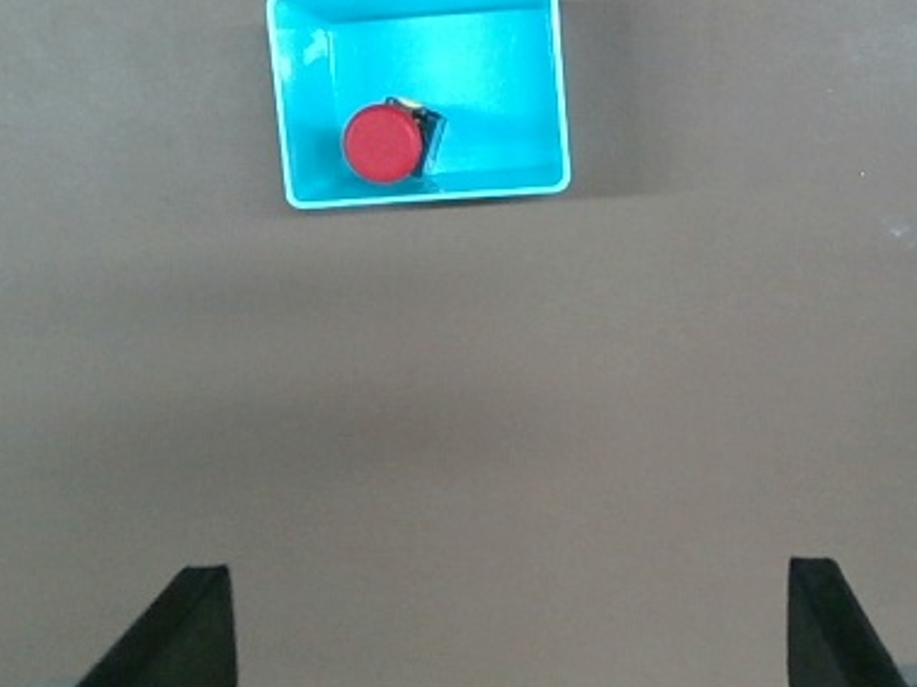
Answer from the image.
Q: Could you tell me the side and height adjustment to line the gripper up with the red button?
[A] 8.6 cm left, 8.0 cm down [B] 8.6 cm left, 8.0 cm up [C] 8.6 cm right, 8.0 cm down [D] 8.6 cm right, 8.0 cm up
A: B
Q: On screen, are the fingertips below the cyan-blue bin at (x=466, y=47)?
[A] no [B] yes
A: B
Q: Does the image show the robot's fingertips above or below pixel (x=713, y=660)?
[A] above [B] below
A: A
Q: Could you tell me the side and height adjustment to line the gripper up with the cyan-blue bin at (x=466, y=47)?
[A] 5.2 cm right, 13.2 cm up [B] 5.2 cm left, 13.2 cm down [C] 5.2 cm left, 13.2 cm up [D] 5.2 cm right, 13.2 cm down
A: C
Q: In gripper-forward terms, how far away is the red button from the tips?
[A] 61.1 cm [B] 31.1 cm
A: B
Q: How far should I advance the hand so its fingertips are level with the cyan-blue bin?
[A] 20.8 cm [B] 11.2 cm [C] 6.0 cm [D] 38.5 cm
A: D
